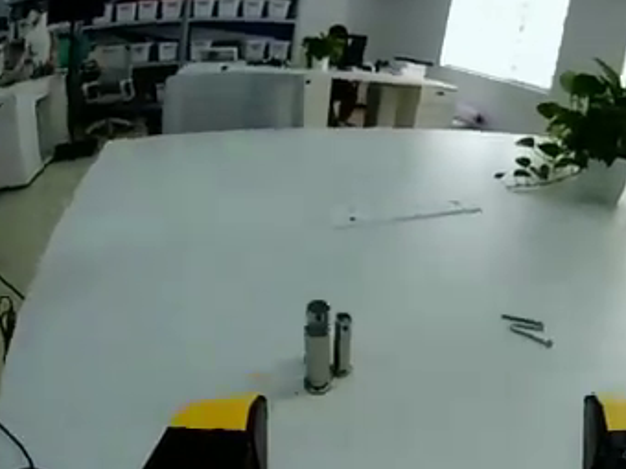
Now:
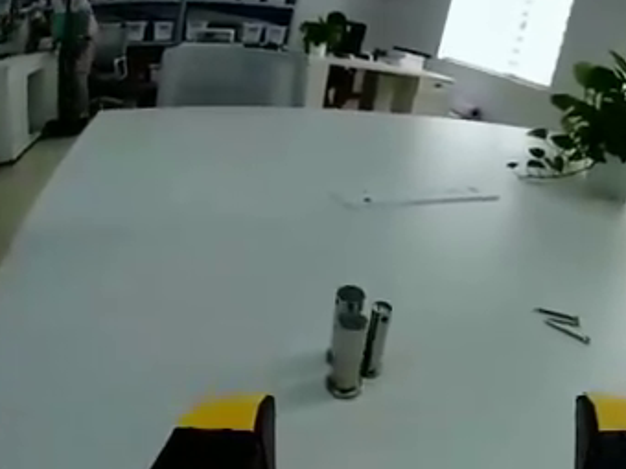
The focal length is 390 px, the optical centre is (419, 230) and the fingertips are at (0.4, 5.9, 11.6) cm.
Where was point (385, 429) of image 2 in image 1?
[358, 423]
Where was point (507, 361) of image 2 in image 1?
[472, 364]
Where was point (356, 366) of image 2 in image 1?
[326, 367]
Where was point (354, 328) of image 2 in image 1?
[320, 335]
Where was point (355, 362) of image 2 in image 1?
[325, 364]
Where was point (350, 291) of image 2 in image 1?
[318, 305]
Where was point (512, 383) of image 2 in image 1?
[476, 384]
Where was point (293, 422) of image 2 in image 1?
[279, 418]
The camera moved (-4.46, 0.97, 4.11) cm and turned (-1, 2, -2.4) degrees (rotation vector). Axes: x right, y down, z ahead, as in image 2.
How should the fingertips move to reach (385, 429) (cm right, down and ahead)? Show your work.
Same point in image 1: (358, 423)
Lens distortion: too large to triangulate
Estimated depth ≈ 23.3 cm
Right of the camera ≈ -2.2 cm
Down from the camera ≈ 13.2 cm
From the fingertips = (right, down, depth) − fingertips = (-2.2, 13.2, 23.3) − (0.4, 5.9, 11.6) = (-2.6, 7.3, 11.7) cm
Between the fingers? no
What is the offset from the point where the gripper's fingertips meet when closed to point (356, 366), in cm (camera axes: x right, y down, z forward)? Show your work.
Same point in image 1: (326, 367)
Lens distortion: too large to triangulate
Estimated depth ≈ 24.7 cm
Right of the camera ≈ -4.2 cm
Down from the camera ≈ 9.2 cm
From the fingertips = (right, down, depth) − fingertips = (-4.2, 9.2, 24.7) − (0.4, 5.9, 11.6) = (-4.6, 3.3, 13.1) cm
Between the fingers? no
